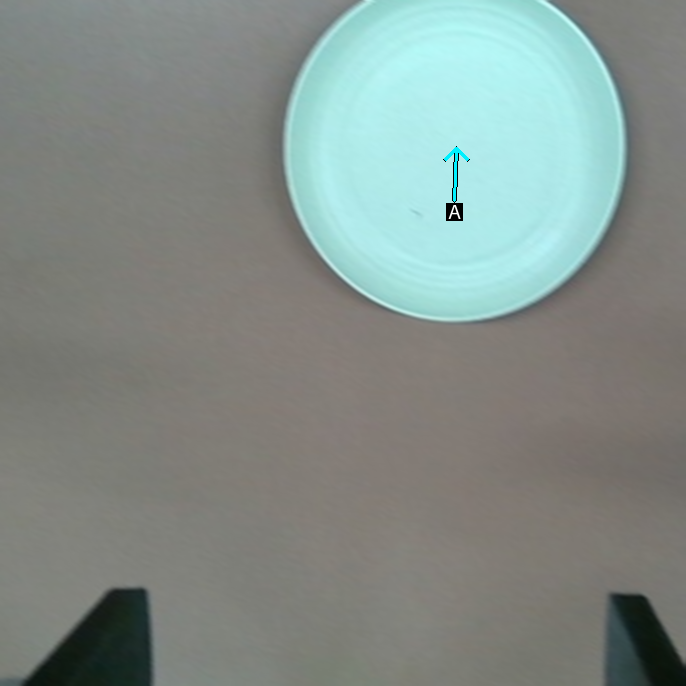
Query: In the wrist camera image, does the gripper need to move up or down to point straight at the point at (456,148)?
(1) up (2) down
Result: 1
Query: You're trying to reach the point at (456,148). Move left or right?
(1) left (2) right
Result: 2
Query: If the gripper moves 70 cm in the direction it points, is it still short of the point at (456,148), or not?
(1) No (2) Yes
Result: 1
